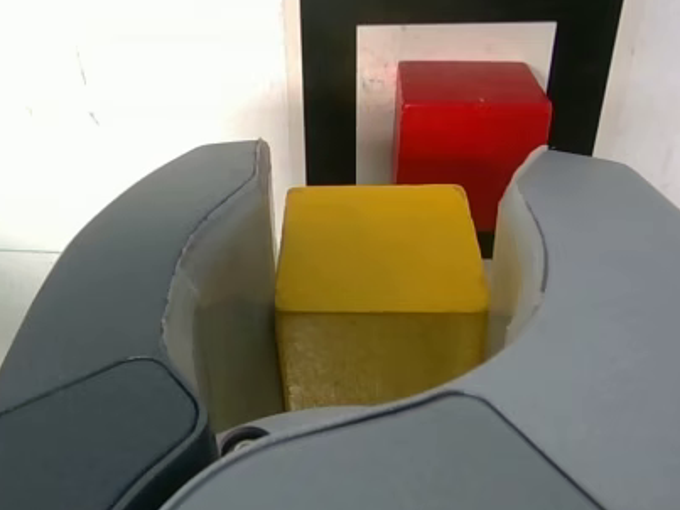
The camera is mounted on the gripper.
Need depth of the spot at pixel column 407, row 154 from the camera. Tell me briefly. About 19.0 centimetres from the camera.
How far back from the lens is the spot at pixel column 307, row 0? Tell me briefly. Roughly 20.4 centimetres from the viewpoint.
How far would I have to move to get from the spot at pixel column 203, row 112 to the spot at pixel column 593, row 144 in a straight line? Tell me briefly. About 13.3 centimetres, straight-line.
I'd like to know which is nearer the camera: the spot at pixel column 37, row 286 or the spot at pixel column 593, row 144. Answer in a sentence. That would be the spot at pixel column 593, row 144.
